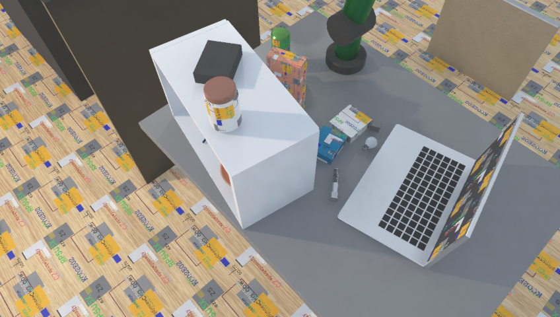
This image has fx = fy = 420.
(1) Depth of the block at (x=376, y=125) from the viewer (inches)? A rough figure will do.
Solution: 43
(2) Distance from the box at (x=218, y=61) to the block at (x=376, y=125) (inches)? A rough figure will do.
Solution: 18
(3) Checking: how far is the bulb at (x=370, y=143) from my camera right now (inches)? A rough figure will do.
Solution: 42
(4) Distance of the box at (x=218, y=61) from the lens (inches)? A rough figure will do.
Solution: 35
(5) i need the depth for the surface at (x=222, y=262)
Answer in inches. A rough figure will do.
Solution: 67
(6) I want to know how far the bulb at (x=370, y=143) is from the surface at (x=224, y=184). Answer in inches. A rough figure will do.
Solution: 15
